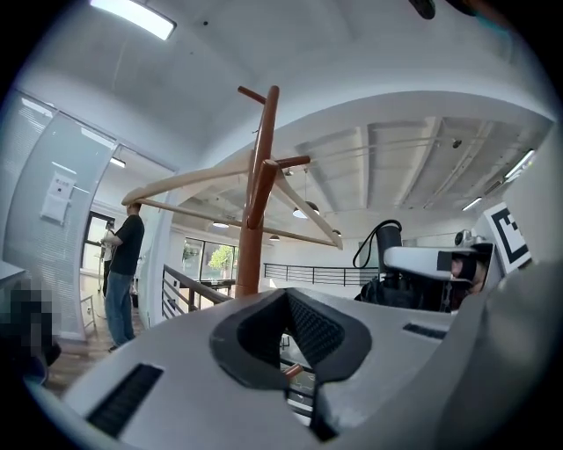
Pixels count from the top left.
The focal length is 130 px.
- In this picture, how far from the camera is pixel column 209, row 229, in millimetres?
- about 4781 mm
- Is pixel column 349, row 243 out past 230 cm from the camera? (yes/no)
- yes
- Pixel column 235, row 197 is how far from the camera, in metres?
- about 4.180 m
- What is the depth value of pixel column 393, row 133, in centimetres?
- about 196.2 cm
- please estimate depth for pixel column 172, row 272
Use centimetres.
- about 144.0 cm
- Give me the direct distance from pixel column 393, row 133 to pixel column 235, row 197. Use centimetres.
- about 458.4 cm
